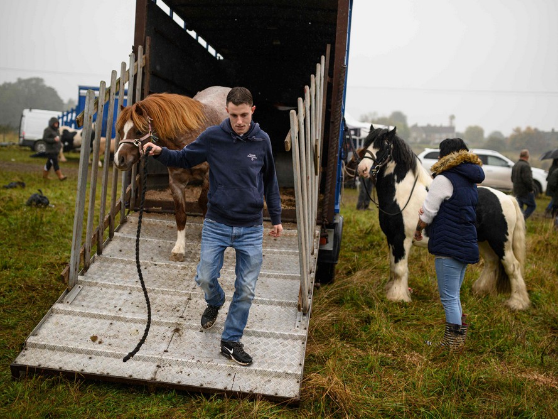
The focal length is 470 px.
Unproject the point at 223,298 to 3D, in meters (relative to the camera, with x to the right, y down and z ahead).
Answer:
(-0.40, 0.64, 3.42)

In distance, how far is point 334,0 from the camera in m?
5.91

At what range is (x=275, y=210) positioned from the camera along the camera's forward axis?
127 inches

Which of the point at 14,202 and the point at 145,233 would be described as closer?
the point at 145,233

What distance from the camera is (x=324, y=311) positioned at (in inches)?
178

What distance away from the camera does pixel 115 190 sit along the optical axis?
15.0ft

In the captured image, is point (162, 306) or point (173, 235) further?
point (173, 235)

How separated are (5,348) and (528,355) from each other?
411 cm

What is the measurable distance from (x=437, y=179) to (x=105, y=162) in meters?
2.76

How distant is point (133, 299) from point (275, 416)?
158 centimetres

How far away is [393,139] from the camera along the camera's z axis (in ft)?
16.6

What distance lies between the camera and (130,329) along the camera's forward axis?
3.41 m

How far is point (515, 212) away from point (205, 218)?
3637 millimetres

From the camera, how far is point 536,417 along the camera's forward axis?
297 centimetres

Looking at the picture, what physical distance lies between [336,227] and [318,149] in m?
1.55

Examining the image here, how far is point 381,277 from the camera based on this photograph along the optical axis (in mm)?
5761

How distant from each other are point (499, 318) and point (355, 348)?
5.67 ft

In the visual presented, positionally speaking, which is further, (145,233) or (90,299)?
(145,233)

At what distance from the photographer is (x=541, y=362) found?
3.79 meters

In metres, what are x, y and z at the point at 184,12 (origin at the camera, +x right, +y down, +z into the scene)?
(-1.29, -2.70, 6.51)

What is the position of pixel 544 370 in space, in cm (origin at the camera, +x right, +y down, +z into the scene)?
(211, 127, 370)

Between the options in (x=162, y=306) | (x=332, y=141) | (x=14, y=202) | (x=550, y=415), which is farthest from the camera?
(x=14, y=202)

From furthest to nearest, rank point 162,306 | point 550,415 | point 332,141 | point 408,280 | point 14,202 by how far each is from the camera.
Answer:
point 14,202, point 408,280, point 332,141, point 162,306, point 550,415
